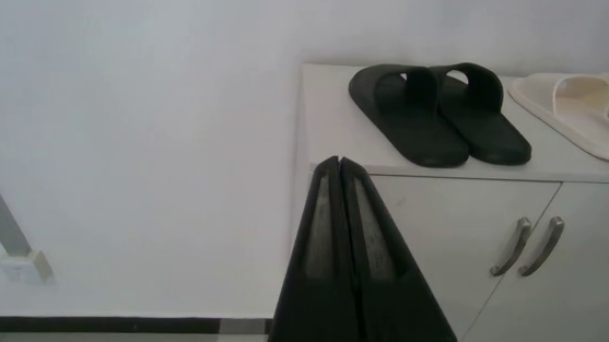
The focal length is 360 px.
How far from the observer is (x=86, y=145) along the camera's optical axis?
1.874ft

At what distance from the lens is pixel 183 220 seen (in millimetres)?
662

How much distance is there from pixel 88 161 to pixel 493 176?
59.7cm

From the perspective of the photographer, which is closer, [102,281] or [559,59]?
[559,59]

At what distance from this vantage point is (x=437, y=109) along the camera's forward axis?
386 mm

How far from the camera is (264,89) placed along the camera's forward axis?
54.0cm

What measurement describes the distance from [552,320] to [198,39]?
0.62 meters

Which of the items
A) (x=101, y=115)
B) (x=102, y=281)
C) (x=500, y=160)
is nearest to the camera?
(x=500, y=160)

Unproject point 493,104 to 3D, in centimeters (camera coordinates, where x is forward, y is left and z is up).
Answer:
(39.2, -21.1, 7.5)

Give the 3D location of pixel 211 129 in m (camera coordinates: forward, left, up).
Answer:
(0.569, 0.149, 0.067)

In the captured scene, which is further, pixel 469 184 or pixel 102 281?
pixel 102 281

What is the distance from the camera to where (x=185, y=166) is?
0.60 m

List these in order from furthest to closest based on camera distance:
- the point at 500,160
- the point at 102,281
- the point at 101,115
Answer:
the point at 102,281
the point at 101,115
the point at 500,160

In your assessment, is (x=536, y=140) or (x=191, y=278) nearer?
(x=536, y=140)

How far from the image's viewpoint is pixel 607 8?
51.6cm

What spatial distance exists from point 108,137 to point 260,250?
0.34 m

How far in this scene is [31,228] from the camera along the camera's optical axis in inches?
25.79

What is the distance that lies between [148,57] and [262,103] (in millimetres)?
173

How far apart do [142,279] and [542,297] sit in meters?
0.72

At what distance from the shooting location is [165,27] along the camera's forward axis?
0.49 metres

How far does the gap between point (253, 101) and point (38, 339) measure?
78.0 centimetres

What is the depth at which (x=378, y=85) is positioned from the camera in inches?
15.49

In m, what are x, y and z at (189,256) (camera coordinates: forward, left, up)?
(0.712, 0.234, -0.173)
